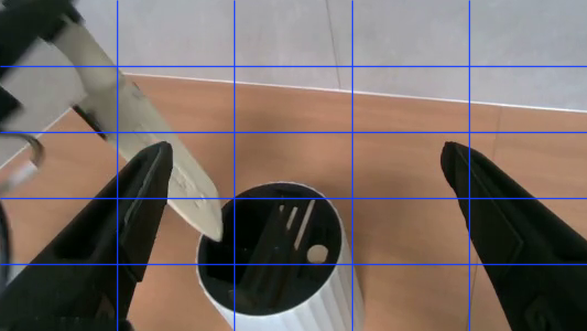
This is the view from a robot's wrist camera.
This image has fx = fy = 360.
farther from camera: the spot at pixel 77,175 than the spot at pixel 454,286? Yes
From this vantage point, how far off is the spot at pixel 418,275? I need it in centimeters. 50.2 centimeters
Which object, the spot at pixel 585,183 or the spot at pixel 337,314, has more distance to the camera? The spot at pixel 585,183
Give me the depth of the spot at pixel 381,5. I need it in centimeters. 62.4 centimeters
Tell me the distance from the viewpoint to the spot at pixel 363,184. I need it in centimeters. 63.3 centimeters
